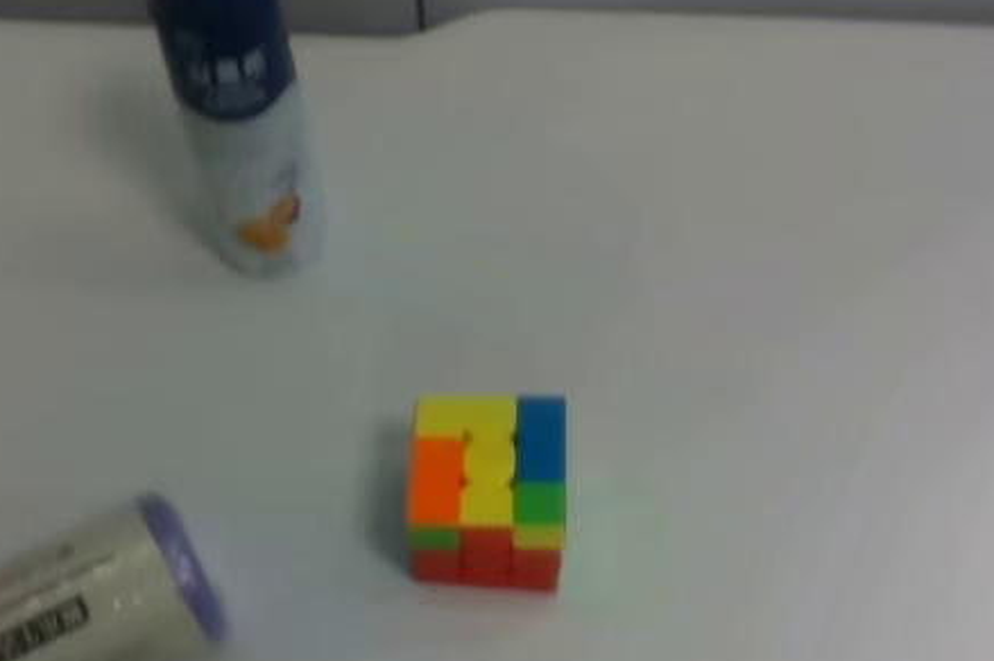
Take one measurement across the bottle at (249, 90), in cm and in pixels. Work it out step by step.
True size ≈ 4.4 cm
Edge pixels: (181, 111), (294, 77)
Apparent size = sqrt((294 - 181)^2 + (111 - 77)^2) = 118 px
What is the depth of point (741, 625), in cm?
51.4
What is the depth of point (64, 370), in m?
0.600
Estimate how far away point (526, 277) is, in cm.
59.8
